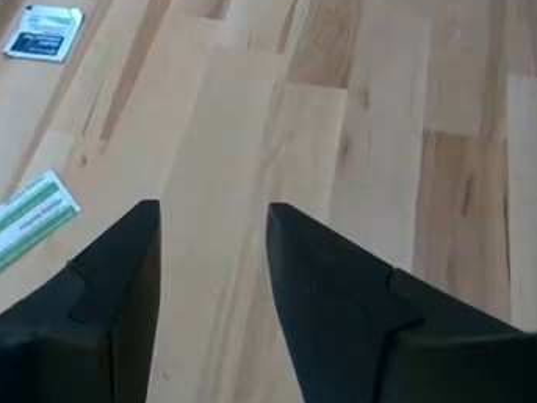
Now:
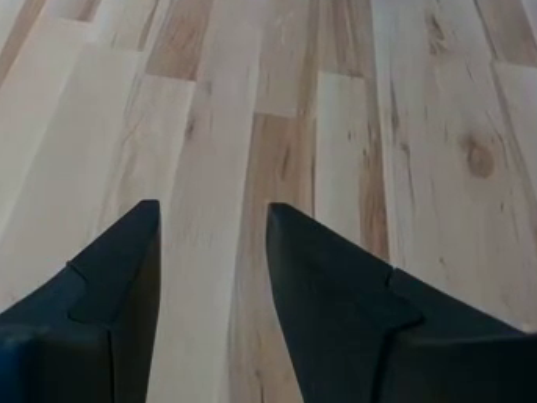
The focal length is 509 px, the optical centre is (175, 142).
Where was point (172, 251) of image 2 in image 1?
hidden
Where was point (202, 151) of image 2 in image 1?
[360, 179]
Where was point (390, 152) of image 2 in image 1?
out of view
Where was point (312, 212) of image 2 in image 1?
[507, 264]
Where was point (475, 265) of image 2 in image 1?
out of view
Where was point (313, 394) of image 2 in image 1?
on the gripper
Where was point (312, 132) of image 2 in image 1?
[502, 156]
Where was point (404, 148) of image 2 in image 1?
out of view
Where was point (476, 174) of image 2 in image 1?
out of view
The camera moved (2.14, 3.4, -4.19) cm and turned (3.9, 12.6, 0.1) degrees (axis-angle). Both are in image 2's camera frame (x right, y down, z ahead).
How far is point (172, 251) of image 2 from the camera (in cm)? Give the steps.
In image 1: hidden, so can't triangulate
Depth by eye ≈ 29.4 cm
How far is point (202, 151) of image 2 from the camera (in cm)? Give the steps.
In image 1: (360, 179)
Lens distortion: small
Without the rotation = (360, 179) rotated by (-3.9, -12.6, -0.1) degrees = (242, 211)
Parallax in y = 211 − 151 = 60 px
Pixels from centre = 211 − 142 = 69 px
Depth = (focal length × move down − pixels from centre × move ahead) / parallax = (509 × 3.4 − 69 × (-4.19)) / 60 = (1730.6 − (-289.11)) / 60 = 2019.71 / 60 = 33.7 cm
